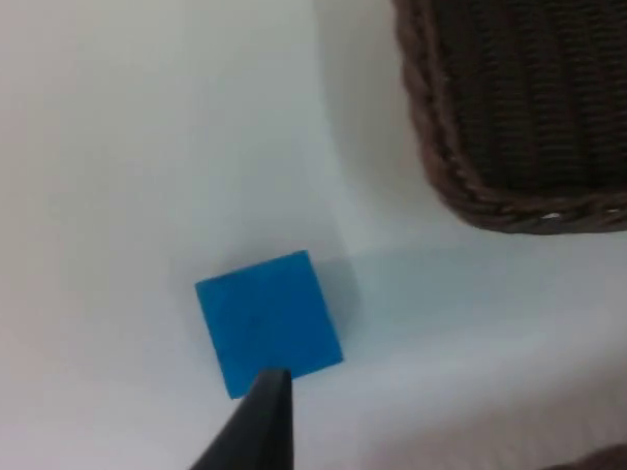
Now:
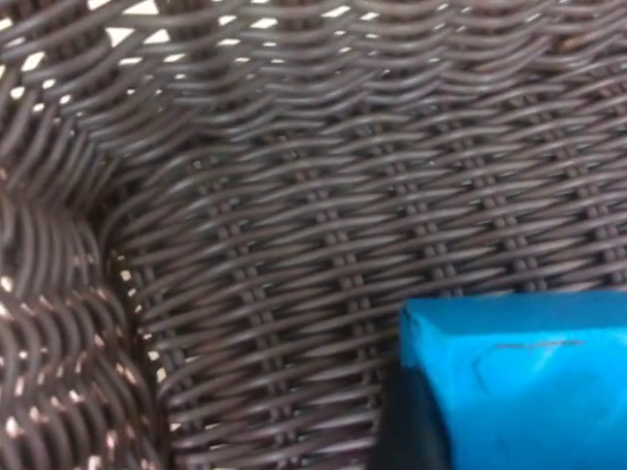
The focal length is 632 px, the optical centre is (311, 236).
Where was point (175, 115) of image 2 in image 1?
out of view
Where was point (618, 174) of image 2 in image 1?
out of view
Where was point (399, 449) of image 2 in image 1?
on the gripper
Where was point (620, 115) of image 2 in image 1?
out of view
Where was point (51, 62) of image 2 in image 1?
out of view
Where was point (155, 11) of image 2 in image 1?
out of view
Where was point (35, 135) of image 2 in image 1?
out of view
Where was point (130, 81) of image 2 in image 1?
out of view
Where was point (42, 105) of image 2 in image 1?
out of view
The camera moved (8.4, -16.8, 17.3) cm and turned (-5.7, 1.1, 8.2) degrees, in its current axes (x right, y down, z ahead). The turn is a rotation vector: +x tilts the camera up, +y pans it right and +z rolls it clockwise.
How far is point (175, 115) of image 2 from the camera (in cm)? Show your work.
Same point in image 1: out of view, so can't triangulate
Depth by eye ≈ 14.8 cm
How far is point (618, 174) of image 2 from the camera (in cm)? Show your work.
Same point in image 1: out of view, so can't triangulate
Depth by eye ≈ 16.4 cm
